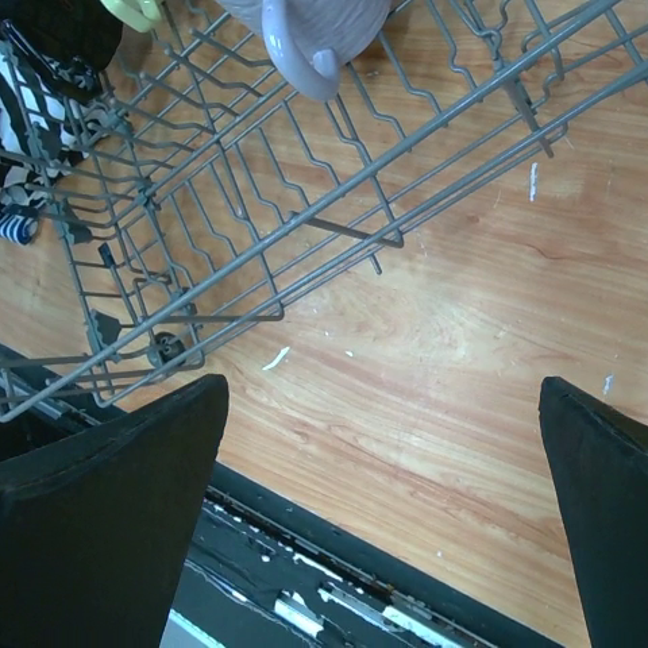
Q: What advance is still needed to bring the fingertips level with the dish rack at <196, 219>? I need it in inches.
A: 11.6 in
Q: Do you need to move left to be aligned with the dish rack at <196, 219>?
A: yes
